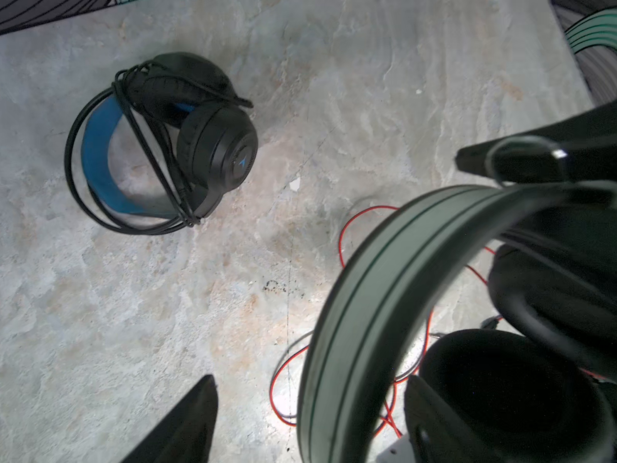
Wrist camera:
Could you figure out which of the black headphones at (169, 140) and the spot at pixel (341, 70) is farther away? spot at pixel (341, 70)
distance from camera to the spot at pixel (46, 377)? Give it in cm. 31.0
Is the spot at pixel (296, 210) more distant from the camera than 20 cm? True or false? true
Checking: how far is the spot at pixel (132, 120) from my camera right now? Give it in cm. 30.1
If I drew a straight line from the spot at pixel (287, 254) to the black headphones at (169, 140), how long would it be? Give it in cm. 20.7
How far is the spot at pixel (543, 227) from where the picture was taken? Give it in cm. 8.1
